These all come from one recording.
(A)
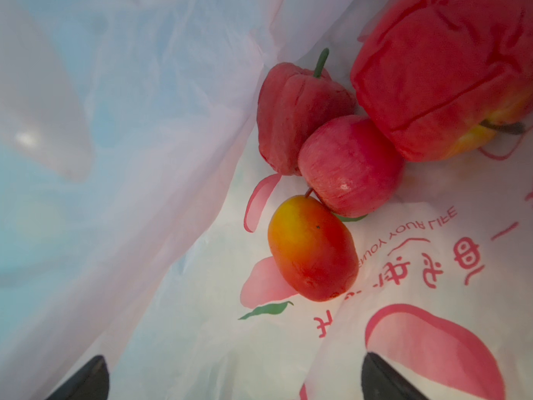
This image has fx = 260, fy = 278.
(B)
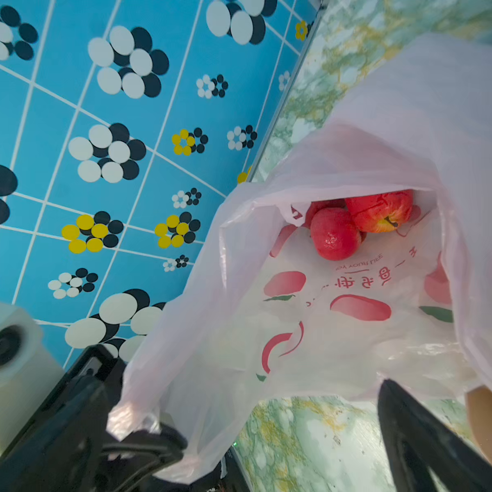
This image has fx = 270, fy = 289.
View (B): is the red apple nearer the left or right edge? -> Right.
